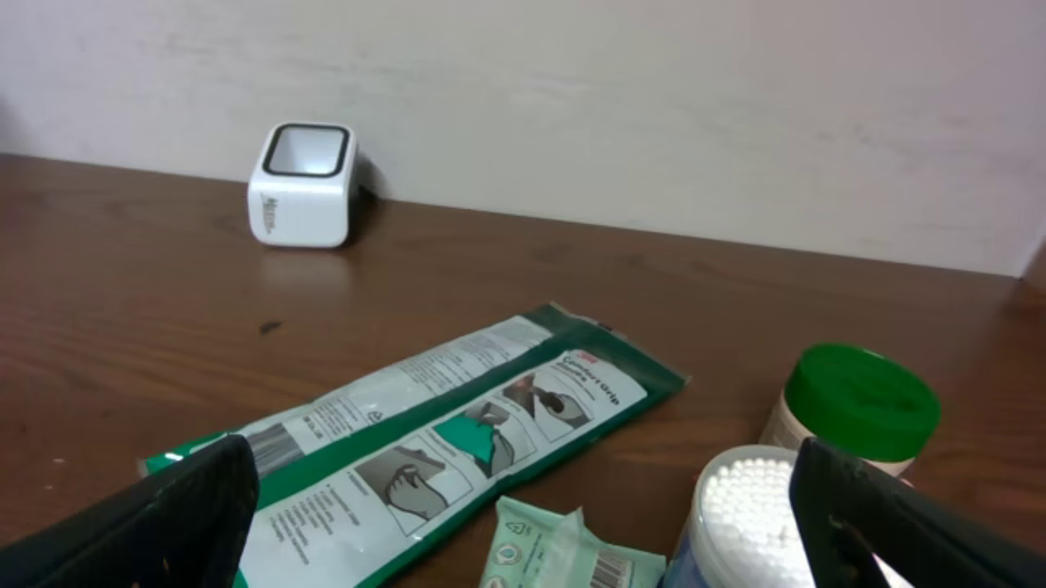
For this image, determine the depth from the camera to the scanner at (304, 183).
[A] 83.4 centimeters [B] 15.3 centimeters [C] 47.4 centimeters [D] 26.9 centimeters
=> C
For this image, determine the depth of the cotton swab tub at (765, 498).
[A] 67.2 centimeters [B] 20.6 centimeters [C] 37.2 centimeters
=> B
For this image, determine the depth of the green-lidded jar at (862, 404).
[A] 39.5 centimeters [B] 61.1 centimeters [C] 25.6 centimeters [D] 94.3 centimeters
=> C
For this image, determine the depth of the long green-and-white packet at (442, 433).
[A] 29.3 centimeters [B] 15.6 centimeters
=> A
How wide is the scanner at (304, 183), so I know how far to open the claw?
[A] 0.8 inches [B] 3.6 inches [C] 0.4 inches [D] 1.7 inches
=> B
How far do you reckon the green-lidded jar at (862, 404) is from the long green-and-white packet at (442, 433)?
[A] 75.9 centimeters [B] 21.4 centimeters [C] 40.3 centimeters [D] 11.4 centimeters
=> B
